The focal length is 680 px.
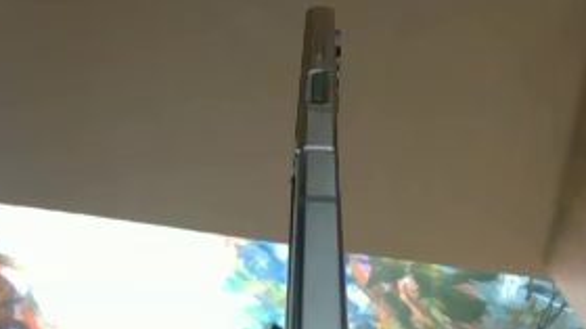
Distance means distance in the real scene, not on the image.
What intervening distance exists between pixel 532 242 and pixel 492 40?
0.249 metres

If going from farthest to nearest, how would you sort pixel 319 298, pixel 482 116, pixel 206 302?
1. pixel 206 302
2. pixel 482 116
3. pixel 319 298

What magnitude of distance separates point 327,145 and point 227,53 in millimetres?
699

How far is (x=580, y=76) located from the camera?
75.6 cm

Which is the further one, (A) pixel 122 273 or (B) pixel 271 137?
(A) pixel 122 273

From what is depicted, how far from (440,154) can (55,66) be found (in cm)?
47.2

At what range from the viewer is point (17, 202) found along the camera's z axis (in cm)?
88.7

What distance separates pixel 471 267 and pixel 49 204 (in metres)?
0.540

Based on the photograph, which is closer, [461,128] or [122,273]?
[461,128]

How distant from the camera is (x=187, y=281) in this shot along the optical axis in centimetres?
264.0

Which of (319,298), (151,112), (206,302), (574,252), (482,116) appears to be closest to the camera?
(319,298)

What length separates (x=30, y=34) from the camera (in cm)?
82.3

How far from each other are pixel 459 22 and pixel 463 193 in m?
0.202

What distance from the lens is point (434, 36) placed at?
0.764 m

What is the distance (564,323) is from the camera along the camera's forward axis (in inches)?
103.83

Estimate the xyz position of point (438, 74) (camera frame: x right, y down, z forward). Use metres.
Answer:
(0.168, -0.103, 0.774)

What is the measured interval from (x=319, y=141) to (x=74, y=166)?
0.795 metres

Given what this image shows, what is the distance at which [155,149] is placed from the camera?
2.765 ft

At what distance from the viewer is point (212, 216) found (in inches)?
33.72

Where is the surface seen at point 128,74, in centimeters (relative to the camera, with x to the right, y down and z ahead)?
(-19.4, -10.7, 82.1)

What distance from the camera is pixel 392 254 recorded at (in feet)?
2.749

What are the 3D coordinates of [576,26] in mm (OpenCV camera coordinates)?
(317, -154, 743)

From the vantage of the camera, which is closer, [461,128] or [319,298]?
[319,298]
